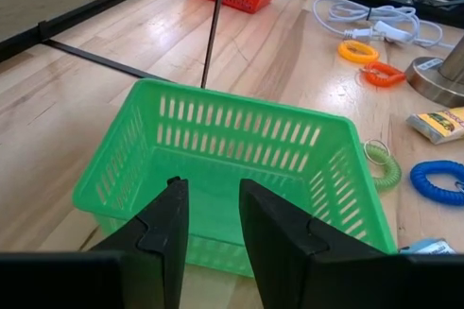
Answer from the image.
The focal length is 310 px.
Is the target, the blue coil, left or right of where the fingers are?
Right
Is the yellow printed packet or the green basket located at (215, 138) nearer my end effector?
The green basket
Estimate how much forward motion is left before the fingertips draw even with the blue coil. (Unit: cm)
Approximately 14.6cm
